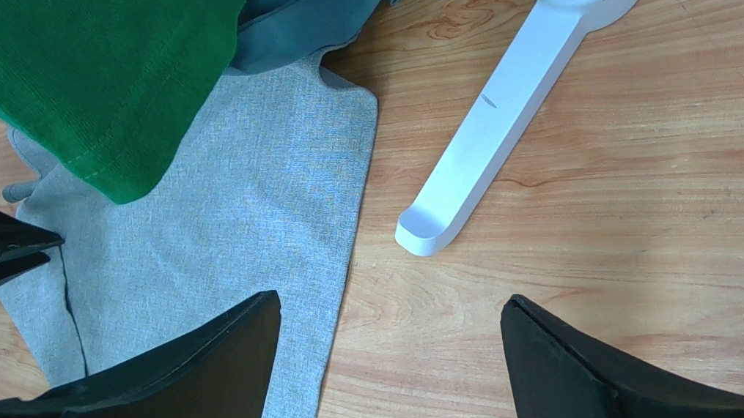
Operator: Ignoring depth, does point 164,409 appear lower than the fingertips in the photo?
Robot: Yes.
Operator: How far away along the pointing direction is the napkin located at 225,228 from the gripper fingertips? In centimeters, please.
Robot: About 18.4cm.
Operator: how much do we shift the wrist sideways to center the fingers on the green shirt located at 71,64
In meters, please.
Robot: Left: 0.080m.
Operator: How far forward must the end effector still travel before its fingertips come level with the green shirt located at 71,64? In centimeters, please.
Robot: About 3.0cm.
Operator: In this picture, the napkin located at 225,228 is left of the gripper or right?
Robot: Left.
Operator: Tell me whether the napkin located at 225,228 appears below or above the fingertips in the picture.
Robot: Above.
